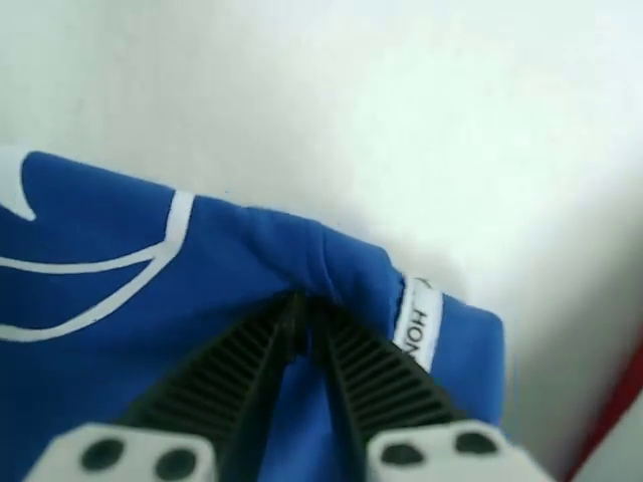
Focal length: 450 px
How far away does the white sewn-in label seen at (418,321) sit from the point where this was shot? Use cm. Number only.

12

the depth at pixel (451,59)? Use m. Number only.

0.12

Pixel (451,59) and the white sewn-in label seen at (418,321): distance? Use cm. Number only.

7

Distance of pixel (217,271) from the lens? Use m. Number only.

0.12

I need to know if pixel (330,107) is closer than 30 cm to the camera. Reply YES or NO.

YES

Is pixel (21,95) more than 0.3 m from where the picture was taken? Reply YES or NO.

NO

